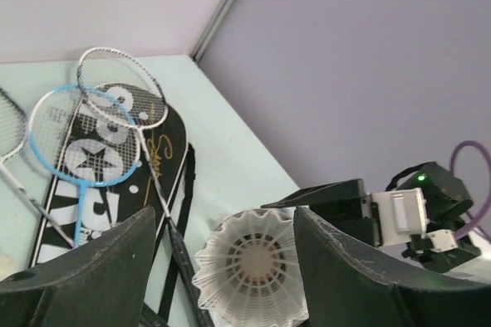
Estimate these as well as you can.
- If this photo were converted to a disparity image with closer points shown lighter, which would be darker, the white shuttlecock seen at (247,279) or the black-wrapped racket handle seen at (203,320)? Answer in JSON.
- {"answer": "the black-wrapped racket handle"}
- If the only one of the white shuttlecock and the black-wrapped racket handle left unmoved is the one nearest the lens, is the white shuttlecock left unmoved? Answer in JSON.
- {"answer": "yes"}
